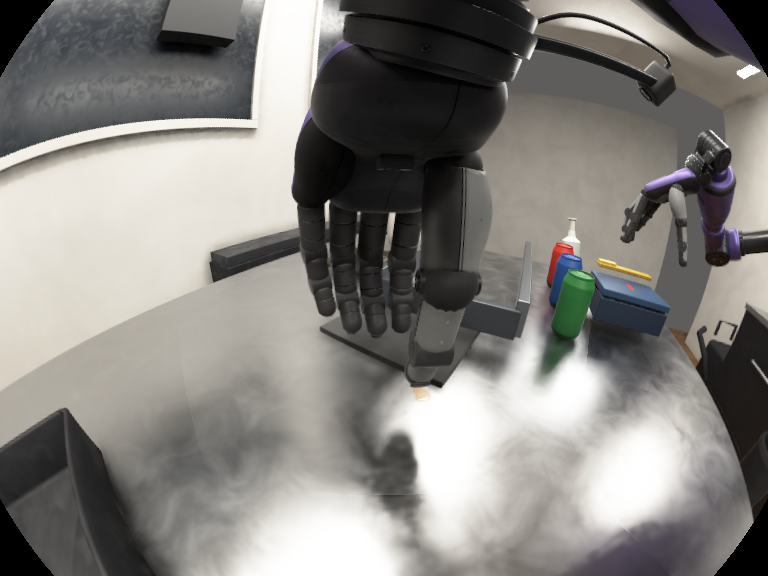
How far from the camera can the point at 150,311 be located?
0.405m

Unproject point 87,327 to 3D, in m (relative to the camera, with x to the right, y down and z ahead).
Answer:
(-0.784, 0.105, 0.370)

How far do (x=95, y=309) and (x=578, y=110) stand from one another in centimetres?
468.6

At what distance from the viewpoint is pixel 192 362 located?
0.954ft

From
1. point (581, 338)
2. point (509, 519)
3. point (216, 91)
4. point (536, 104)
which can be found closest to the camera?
point (509, 519)

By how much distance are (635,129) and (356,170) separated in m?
4.449

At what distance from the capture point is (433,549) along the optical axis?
0.118m

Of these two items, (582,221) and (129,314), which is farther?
(582,221)

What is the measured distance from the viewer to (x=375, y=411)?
9.85 inches

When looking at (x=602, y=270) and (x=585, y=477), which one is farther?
(x=602, y=270)

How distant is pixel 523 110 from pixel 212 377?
4238 millimetres

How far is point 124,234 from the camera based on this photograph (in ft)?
1.457

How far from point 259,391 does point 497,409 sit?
0.265m

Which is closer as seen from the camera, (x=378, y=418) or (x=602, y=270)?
(x=378, y=418)

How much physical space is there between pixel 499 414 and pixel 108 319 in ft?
2.925

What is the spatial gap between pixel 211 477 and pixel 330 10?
154.6 centimetres

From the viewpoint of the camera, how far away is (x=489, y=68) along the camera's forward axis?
0.229 ft

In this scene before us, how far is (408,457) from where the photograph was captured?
0.652ft

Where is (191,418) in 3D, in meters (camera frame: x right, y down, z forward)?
(-0.208, 0.141, 0.207)

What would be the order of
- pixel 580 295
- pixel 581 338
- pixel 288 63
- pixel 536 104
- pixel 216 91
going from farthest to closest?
pixel 536 104 > pixel 288 63 > pixel 216 91 > pixel 581 338 > pixel 580 295

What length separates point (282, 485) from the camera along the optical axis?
163 millimetres

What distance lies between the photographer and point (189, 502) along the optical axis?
0.405ft

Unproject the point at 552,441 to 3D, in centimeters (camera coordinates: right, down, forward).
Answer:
(16.9, 15.4, 19.5)
